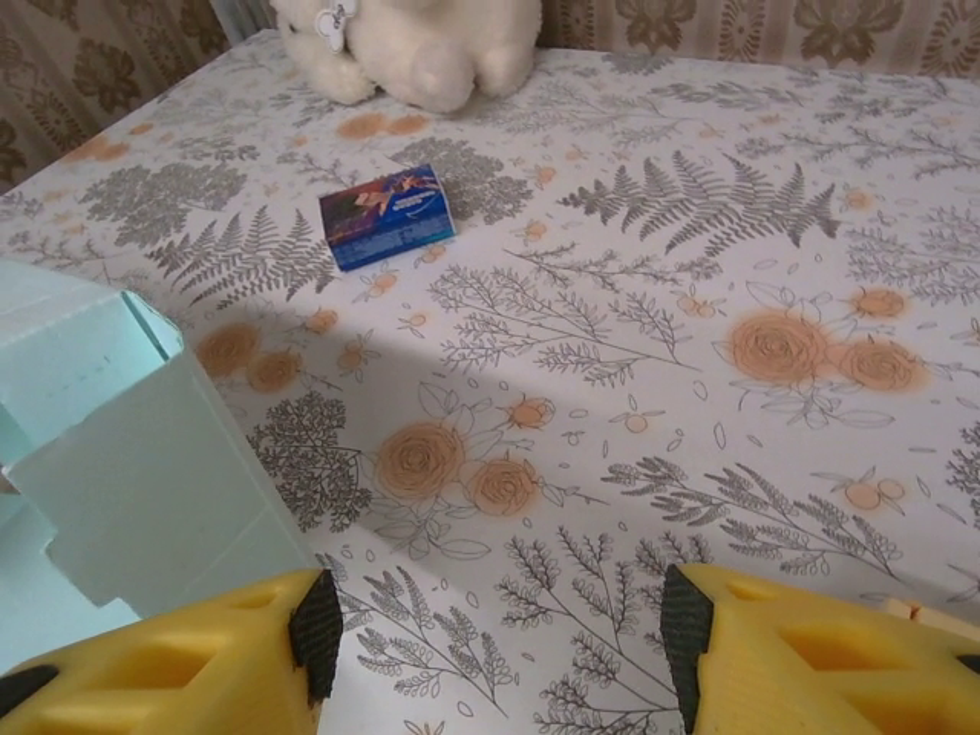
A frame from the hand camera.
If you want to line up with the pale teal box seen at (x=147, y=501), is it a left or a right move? left
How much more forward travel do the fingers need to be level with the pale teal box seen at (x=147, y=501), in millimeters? 33
